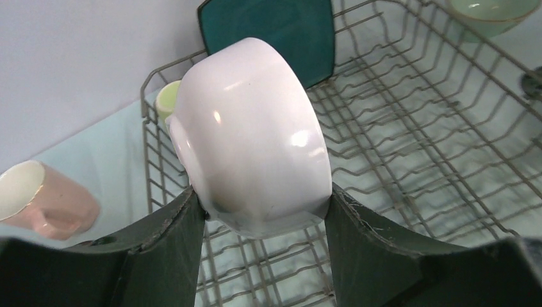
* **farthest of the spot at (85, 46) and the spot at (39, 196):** spot at (85, 46)
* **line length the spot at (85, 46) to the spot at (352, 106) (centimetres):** 45
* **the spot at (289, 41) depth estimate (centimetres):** 39
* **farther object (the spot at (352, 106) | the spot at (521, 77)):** spot at (352, 106)
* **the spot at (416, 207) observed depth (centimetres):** 33
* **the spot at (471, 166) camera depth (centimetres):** 34
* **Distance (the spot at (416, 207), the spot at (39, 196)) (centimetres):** 46
